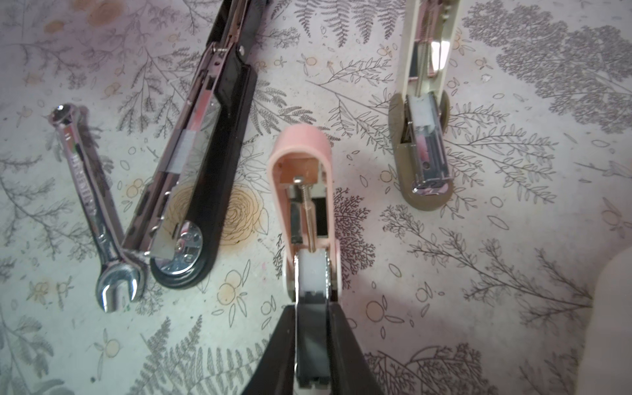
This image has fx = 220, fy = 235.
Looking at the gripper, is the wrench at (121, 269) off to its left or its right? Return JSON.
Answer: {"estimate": "left"}
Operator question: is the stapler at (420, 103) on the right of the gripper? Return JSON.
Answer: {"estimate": true}
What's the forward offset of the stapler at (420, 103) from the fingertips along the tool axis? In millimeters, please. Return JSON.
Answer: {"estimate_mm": 72}
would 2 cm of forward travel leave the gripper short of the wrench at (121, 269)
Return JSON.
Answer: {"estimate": true}
